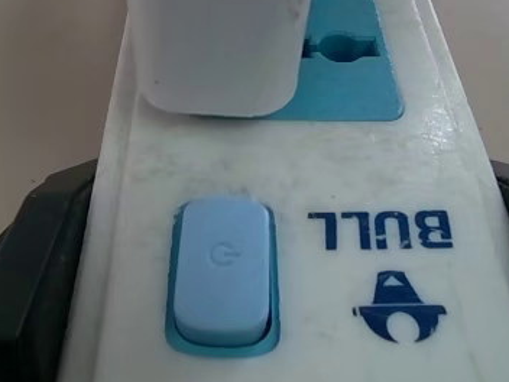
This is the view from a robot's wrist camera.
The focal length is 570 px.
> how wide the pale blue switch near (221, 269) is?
0.012 m
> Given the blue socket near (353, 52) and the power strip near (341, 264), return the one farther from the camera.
The blue socket
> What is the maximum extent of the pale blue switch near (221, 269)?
0.019 m
